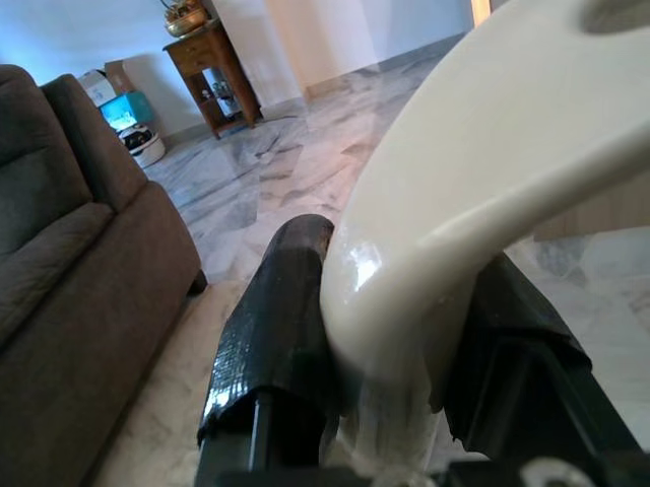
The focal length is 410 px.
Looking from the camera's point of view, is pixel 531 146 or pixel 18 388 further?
pixel 18 388

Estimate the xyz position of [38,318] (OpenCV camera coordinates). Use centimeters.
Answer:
(-64.4, 17.8, 92.3)

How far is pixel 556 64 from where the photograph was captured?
0.06 meters

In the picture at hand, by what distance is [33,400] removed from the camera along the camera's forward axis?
34.89 inches

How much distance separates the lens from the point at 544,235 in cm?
113.0

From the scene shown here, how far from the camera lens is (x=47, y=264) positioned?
96.9cm

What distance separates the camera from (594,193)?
0.06 meters

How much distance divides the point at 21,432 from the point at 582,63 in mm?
1129

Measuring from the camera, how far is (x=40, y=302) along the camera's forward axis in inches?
36.70

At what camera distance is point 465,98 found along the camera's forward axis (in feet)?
0.24

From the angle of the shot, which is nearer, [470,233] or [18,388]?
[470,233]

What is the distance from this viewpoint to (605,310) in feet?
3.05

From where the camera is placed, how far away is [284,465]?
70 mm

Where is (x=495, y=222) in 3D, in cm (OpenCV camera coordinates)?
(2.7, -0.2, 6.4)

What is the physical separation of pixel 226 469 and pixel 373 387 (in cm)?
2.8

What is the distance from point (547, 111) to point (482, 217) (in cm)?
1.8

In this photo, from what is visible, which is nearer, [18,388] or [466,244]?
[466,244]

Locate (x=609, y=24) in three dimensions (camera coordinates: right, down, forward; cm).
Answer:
(4.2, -3.1, 6.0)

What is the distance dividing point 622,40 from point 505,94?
0.053 ft

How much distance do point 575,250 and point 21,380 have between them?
4.406 ft
